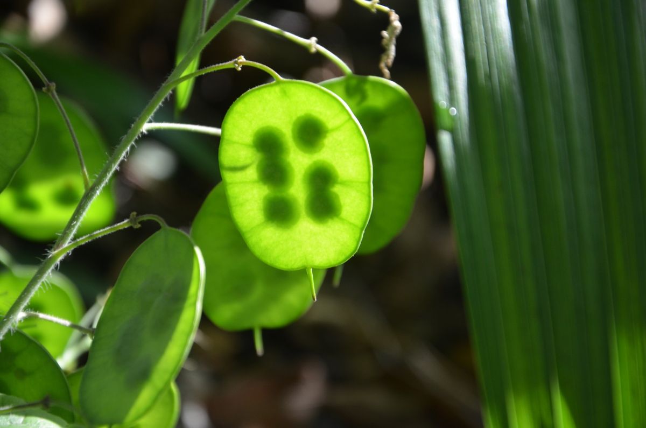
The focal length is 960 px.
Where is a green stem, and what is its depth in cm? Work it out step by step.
Location: (297, 41)
Opposite edges: (238, 15), (351, 69)
Apparent span = √((351 - 238)² + (69 - 15)²) = 125 px
Physical span ≈ 2.8 cm
Distance = focal length · physical span / apparent span = 960 · 2.8 / 125 = 21.5 cm
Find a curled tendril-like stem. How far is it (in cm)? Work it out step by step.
Location: (390, 43)
Opposite edges: (384, 77), (394, 11)
Apparent span = √((394 - 384)² + (77 - 11)²) = 67 px
Physical span ≈ 1.6 cm
Distance = focal length · physical span / apparent span = 960 · 1.6 / 67 = 22.9 cm
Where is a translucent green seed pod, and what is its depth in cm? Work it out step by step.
Location: (296, 174)
Opposite edges: (274, 83), (319, 267)
Apparent span = √((319 - 274)² + (267 - 83)²) = 189 px
Physical span ≈ 3.8 cm
Distance = focal length · physical span / apparent span = 960 · 3.8 / 189 = 19.3 cm
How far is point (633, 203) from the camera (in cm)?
22.3
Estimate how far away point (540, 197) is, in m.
0.223
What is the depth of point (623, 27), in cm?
22.7
